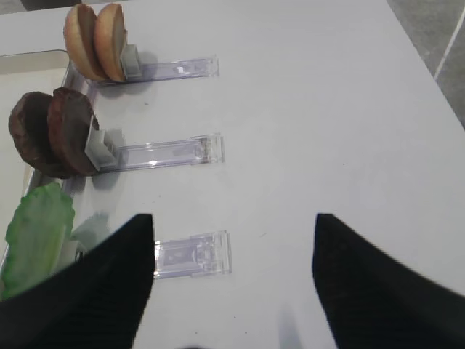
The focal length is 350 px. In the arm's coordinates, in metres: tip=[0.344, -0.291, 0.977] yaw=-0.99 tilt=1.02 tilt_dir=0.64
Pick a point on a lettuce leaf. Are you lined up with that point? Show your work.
Lettuce leaf: pixel (36, 235)
Where the gripper would land if lowered straight down: (255, 345)
Gap right in the picture ≈ -0.160 m
Gap up in the picture ≈ 0.063 m
Picture right, in the arm's axes = (cos(yaw), sin(yaw)) = (cos(-0.99), sin(-0.99)) = (0.549, -0.836)
Picture up, in the arm's axes = (-sin(yaw), cos(yaw)) = (0.836, 0.549)
Move = gap right × picture right + gap up × picture up = -0.160 × (0.549, -0.836) + 0.063 × (0.836, 0.549) = (-0.035, 0.168) m
Goal = tip + move = (0.344, -0.291) + (-0.035, 0.168) = (0.309, -0.123) m
Distance to move = √((-0.035)² + 0.168²) = 0.172 m
Lined up (within 0.02 m)? 0.172 ≥ 0.02, so no
